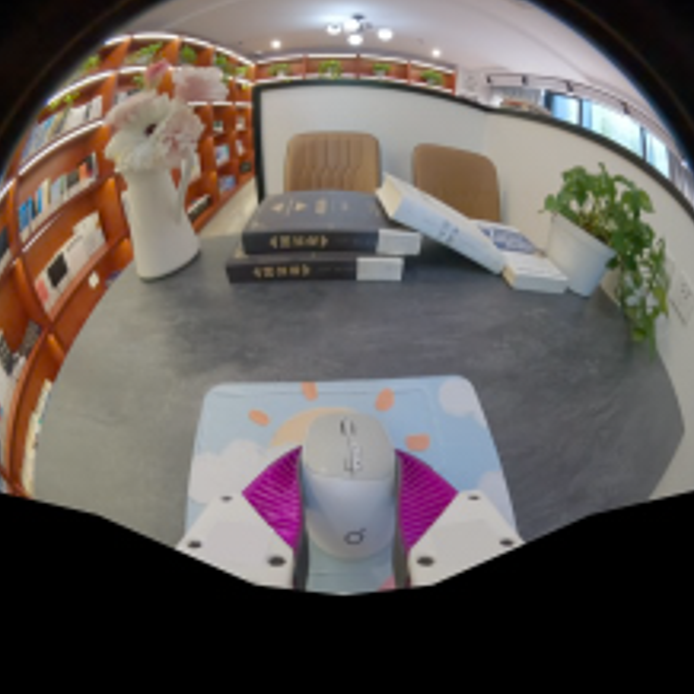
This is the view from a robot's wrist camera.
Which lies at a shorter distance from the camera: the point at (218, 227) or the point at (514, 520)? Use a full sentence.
Of the point at (218, 227) and the point at (514, 520), the shallower in depth is the point at (514, 520).

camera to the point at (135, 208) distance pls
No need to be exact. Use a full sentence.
The point at (135, 208) lies at roughly 29 cm from the camera.

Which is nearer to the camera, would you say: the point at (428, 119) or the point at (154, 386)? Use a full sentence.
Comparing how far the point at (428, 119) and the point at (154, 386) are from the camera, the nearer is the point at (154, 386).

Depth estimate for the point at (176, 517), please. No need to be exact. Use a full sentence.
From the viewpoint of this photo, the point at (176, 517) is 15 cm away.

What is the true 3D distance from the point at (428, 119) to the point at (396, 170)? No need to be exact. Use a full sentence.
The segment joining the point at (428, 119) and the point at (396, 170) has a length of 33 cm.

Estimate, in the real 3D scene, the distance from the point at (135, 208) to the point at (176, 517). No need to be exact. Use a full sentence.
The point at (135, 208) and the point at (176, 517) sit about 42 cm from each other.

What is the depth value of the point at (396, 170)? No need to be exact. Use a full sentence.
Along the camera's viewing axis, the point at (396, 170) is 114 cm out.

